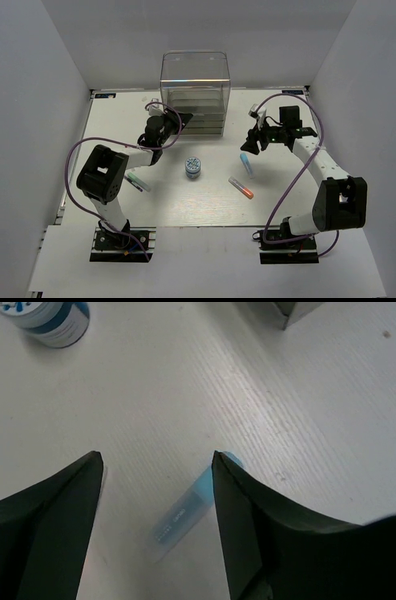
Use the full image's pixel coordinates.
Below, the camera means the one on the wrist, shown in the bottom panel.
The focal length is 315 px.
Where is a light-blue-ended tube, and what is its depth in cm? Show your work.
Position in the image: (190, 508)
Edges: (176, 502), (198, 520)
Size in the image = √((198 − 176)² + (520 − 502)²) = 28 px
Actual size ≈ 2.5 cm
Distance from the camera = focal length × actual size ÷ size in the image = 315 × 2.5 ÷ 28 = 28.1 cm
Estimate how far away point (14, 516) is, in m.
0.075
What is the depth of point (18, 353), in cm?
33.5
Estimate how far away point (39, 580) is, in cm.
8.6
